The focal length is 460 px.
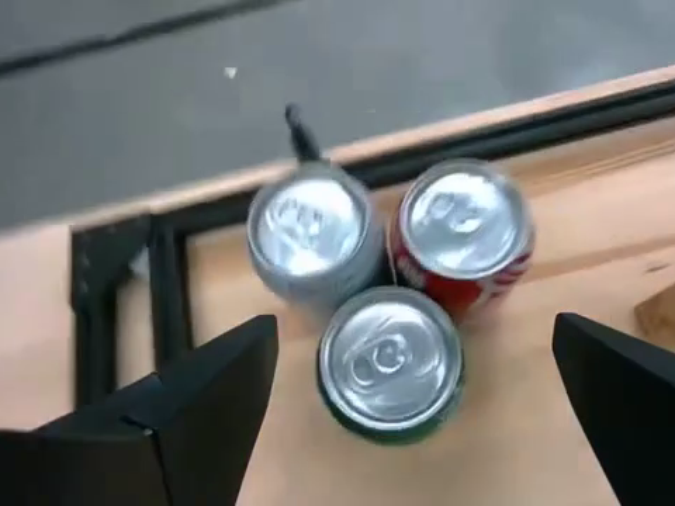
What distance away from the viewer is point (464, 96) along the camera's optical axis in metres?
1.361

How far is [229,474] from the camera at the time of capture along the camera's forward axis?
8.3 cm

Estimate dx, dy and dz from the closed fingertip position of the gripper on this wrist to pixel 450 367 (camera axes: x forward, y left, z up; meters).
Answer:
(0.063, -0.024, -0.024)

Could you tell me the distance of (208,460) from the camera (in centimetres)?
7.5

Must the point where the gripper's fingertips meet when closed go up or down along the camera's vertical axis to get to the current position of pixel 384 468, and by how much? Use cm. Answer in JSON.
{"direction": "down", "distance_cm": 11.0}

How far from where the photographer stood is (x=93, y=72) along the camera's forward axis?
1.630 m

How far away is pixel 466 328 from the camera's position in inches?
11.52

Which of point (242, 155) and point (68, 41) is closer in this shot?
point (242, 155)

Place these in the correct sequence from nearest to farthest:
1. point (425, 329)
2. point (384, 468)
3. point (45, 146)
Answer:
1. point (425, 329)
2. point (384, 468)
3. point (45, 146)

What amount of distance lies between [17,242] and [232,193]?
16.8cm

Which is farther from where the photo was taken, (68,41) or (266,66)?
(68,41)

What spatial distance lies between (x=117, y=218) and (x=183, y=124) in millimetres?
1239

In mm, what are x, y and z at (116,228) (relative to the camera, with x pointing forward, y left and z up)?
(343, 159, 18)

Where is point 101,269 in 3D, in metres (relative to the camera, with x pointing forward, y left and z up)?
(0.332, 0.163, -0.011)

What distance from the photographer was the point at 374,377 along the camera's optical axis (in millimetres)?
171

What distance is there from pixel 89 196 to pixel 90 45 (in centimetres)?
62.3

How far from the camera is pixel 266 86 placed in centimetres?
148.9

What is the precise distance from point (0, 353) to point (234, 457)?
0.331 meters

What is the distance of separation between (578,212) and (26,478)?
33.4 centimetres

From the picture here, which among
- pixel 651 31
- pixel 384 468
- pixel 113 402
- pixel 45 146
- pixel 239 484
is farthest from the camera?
pixel 45 146

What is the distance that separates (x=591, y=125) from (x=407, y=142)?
13.5 cm

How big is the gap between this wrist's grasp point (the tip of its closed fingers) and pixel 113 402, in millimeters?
66

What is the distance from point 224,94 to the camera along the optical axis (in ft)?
4.930

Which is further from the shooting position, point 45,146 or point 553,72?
point 45,146

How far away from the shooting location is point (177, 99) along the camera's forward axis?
1.526 m

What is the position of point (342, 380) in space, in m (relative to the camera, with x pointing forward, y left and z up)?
(0.174, -0.002, -0.049)

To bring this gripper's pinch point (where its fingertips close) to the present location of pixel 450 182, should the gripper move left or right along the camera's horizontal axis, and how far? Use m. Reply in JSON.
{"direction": "right", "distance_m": 0.030}
